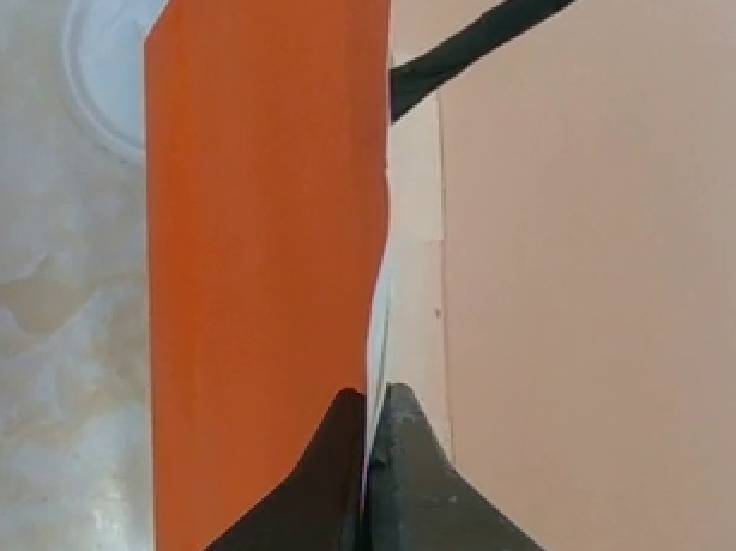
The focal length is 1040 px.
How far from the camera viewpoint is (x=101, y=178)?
43.7 cm

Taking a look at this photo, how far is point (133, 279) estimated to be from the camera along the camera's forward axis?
43.8cm

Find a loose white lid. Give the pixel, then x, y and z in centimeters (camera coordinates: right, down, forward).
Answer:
(113, 58), at (-10.2, -8.8, 41.8)

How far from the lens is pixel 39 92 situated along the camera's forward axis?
17.01 inches

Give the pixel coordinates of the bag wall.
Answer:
(267, 250)

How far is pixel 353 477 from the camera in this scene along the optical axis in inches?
4.21

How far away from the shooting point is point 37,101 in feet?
1.42

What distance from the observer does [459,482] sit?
104 millimetres

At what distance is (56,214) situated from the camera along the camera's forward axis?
0.43 metres

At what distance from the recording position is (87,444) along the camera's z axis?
43.0 cm
